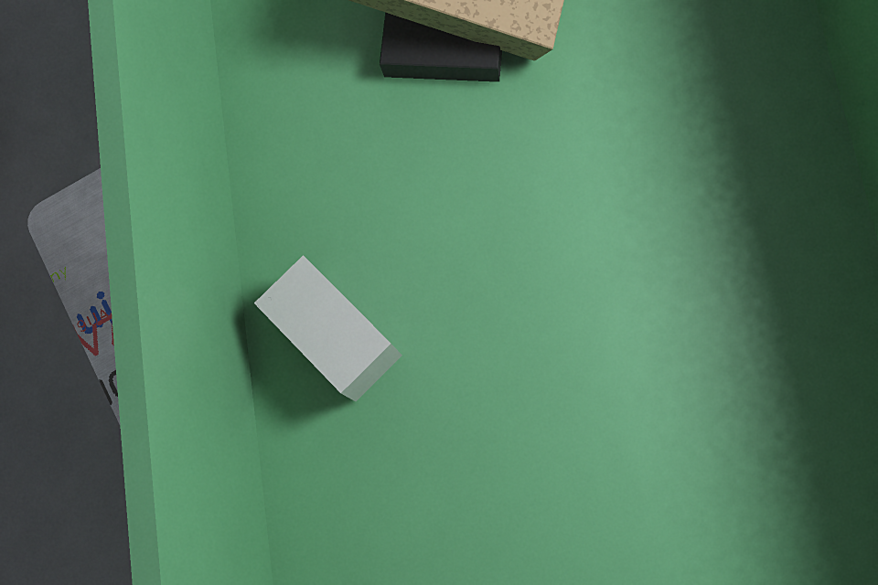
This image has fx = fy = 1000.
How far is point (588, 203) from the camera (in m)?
0.602
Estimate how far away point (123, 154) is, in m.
0.458
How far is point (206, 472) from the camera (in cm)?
49.4
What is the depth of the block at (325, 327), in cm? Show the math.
Actual size ≈ 8.0 cm
Opposite edges: (278, 280), (377, 379)
Size in the image = √((377 - 278)² + (379 - 280)²) = 140 px
Distance = focal length · actual size / size in the image = 1000 · 8.0 / 140 = 57.1 cm
